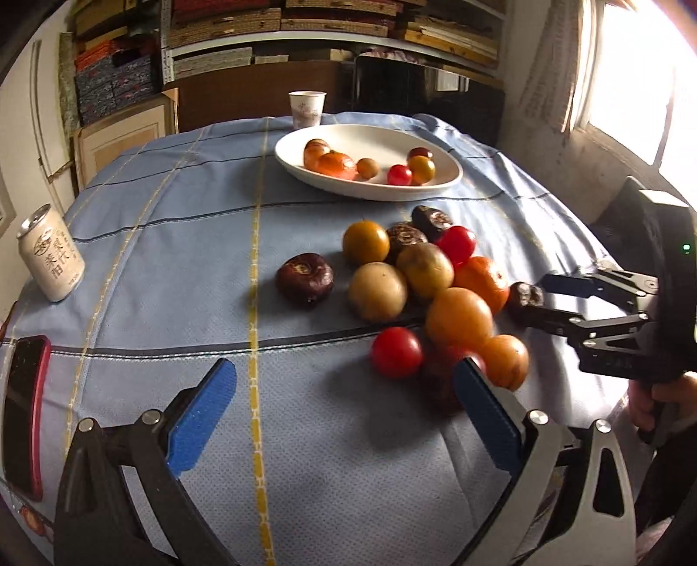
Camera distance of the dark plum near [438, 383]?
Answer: 13.0 cm
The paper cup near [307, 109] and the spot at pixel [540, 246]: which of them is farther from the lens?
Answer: the paper cup near [307, 109]
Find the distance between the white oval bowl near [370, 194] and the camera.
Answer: 26.1 cm
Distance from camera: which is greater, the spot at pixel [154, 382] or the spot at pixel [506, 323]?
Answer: the spot at pixel [506, 323]
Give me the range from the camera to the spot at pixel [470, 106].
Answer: 114.8 cm
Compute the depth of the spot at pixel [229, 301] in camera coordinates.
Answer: 18.6 cm
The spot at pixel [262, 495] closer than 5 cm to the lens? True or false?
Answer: false
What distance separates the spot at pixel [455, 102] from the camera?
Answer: 113.0 cm
